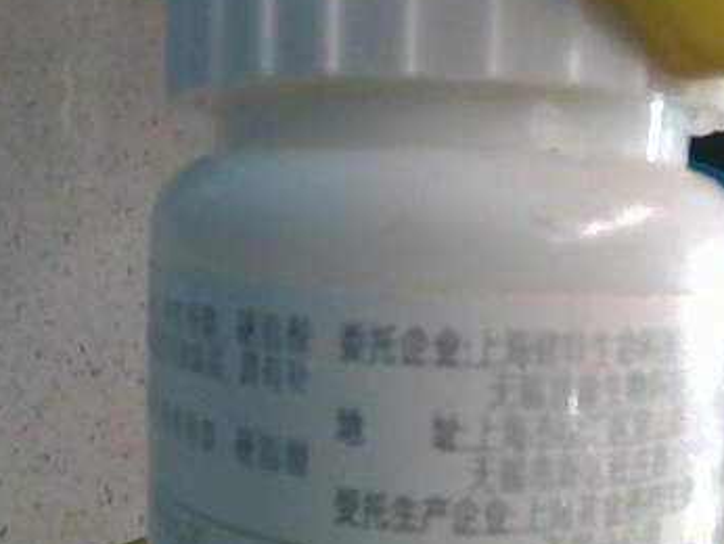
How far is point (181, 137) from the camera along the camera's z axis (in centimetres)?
47.2

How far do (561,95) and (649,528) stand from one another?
28 mm

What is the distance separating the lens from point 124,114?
47.8 centimetres

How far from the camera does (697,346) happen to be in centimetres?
5.2

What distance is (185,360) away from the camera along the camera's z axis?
55 mm

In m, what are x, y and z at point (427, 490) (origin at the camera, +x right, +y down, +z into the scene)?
(0.004, 0.013, 0.047)

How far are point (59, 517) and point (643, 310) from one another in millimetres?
260

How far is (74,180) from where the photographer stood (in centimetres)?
41.5

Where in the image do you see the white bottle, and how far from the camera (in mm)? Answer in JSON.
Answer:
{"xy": [444, 400], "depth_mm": 47}

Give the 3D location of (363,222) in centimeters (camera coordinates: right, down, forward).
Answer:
(0.0, -0.3, 4.8)

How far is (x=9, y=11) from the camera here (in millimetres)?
545

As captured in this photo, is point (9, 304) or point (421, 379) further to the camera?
point (9, 304)

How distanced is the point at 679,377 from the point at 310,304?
24 mm

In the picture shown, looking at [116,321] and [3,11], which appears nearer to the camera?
[116,321]

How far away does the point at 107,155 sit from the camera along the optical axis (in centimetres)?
43.9

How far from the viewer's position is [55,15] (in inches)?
21.93
